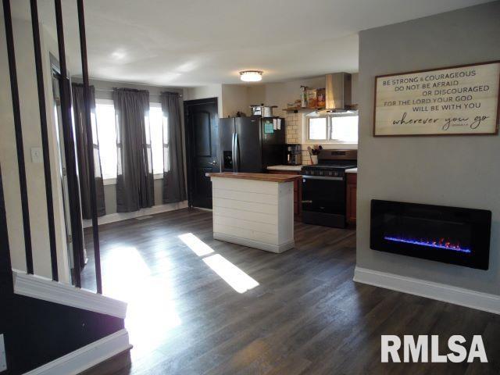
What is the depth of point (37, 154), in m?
2.871
